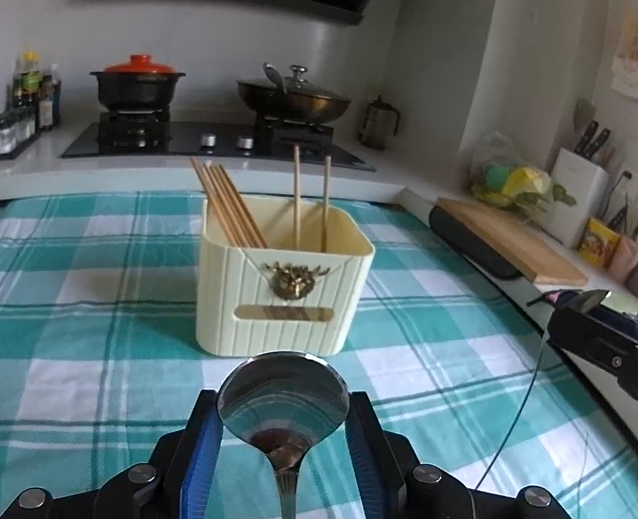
Question: is the steel spoon at (283, 412) more distant from the lens than the wooden cutting board at (511, 243)
Answer: no

Question: is the cream utensil holder at (281, 292) more distant from the lens than the red-lidded pot at (137, 83)
Answer: no

Question: is the teal checked cloth at (39, 378) more distant from the lens than point (401, 495)
Answer: yes

Question: is point (51, 408) more distant from the lens than the wok at (294, 99)
Answer: no

